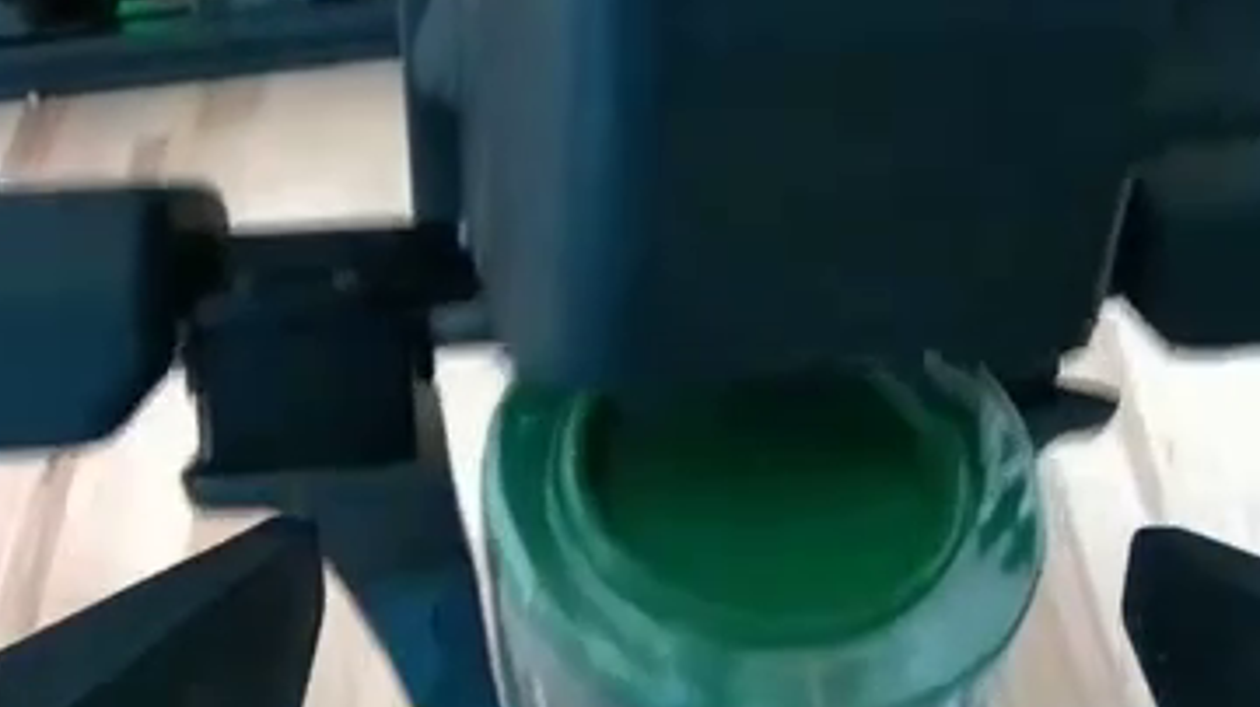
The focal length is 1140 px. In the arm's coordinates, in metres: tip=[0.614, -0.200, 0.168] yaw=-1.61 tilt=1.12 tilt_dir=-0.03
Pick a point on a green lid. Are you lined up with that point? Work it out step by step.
Green lid: at (764, 488)
Where the gripper would land if lowered straight down: (730, 565)
Offset right in the image ≈ 0.001 m
Offset up in the image ≈ -0.013 m, after correcting for the viewing angle (in raw pixels, the point is above the landing spot)
Image right, in the arm's axes = (cos(yaw), sin(yaw)) = (cos(-1.61), sin(-1.61)) = (-0.039, -0.999)
Image up, in the arm's axes = (-sin(yaw), cos(yaw)) = (0.999, -0.039)
Move = offset right × image right + offset up × image up = 0.001 × (-0.039, -0.999) + (-0.013) × (0.999, -0.039) = (-0.013, 0.000) m
Goal = tip + move = (0.614, -0.200) + (-0.013, 0.000) = (0.601, -0.200) m
Distance to move = √((-0.013)² + 0.000²) = 0.013 m
Lined up (within 0.02 m)? 0.013 < 0.02, so yes
